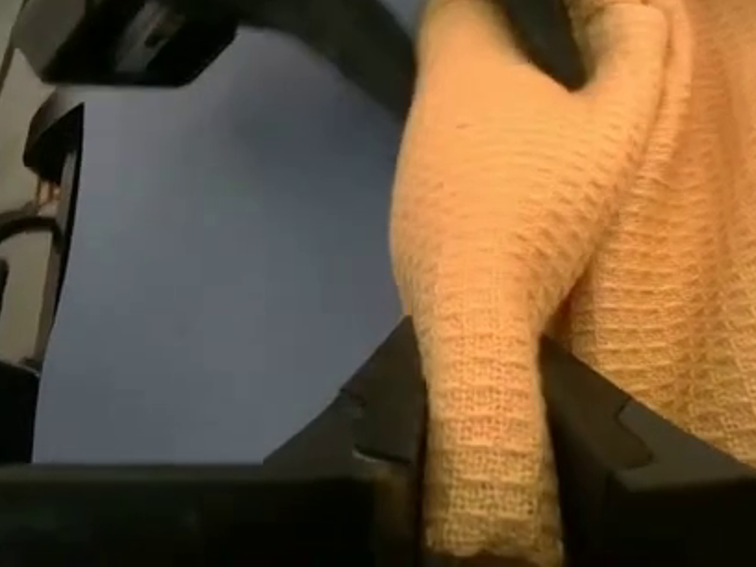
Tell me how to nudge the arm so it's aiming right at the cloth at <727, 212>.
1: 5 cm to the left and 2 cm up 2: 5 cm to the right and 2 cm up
2
